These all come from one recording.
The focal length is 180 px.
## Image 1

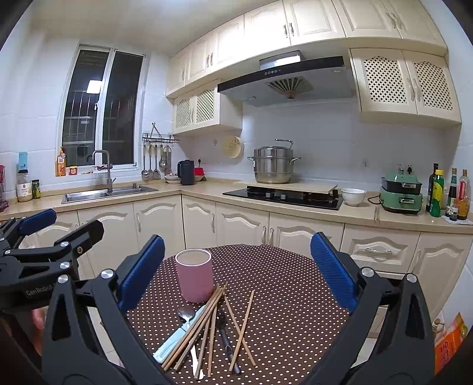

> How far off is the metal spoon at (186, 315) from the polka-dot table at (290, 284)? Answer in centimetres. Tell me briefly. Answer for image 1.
roughly 27 cm
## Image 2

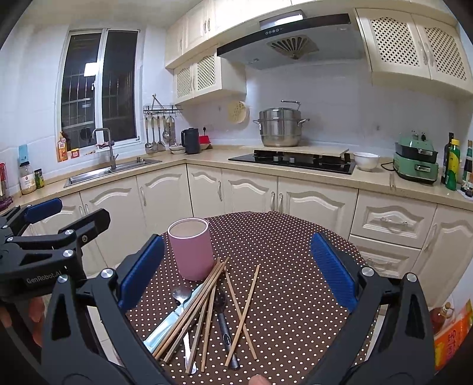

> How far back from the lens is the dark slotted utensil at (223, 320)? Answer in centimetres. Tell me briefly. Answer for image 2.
Close to 23 cm.
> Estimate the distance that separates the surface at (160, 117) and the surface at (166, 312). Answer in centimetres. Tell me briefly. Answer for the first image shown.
roughly 194 cm
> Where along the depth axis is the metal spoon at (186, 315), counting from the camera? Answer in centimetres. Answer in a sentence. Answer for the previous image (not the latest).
The depth is 29 cm.
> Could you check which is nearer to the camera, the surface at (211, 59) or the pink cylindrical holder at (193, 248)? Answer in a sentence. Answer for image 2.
That would be the pink cylindrical holder at (193, 248).
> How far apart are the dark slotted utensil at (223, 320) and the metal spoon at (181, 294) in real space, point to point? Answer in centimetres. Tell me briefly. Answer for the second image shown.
roughly 9 cm
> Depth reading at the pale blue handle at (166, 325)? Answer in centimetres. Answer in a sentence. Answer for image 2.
It's about 20 cm away.
